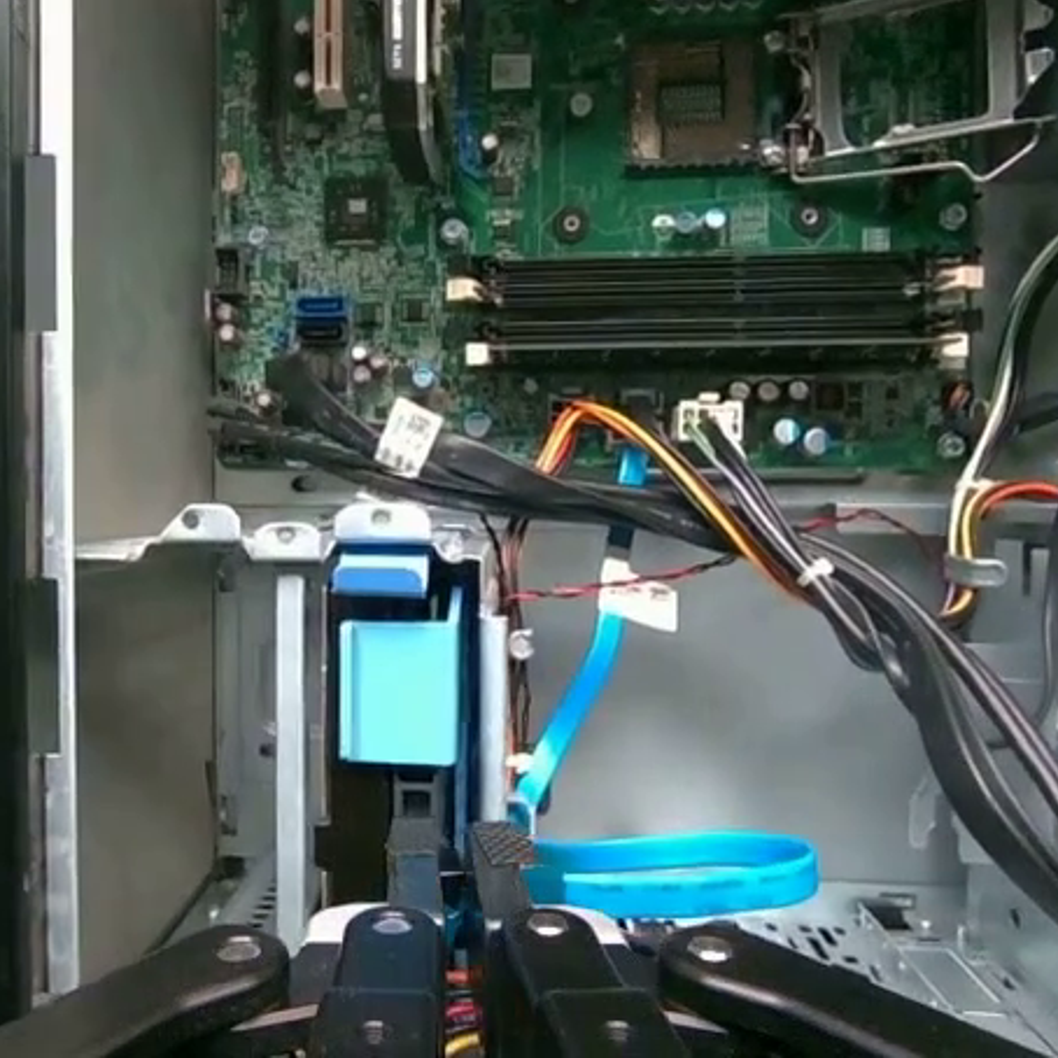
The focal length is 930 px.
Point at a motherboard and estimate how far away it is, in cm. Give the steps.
Position in the image: (656, 178)
Edges: (215, 181), (974, 211)
Apparent size = sqrt((974 - 215)^2 + (211 - 181)^2) = 760 px
Physical size: about 24.3 cm
Distance = focal length * physical size / apparent size = 930 * 24.3 / 760 = 29.7 cm
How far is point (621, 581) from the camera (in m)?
0.25
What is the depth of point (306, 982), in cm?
10.7
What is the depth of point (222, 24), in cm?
31.5
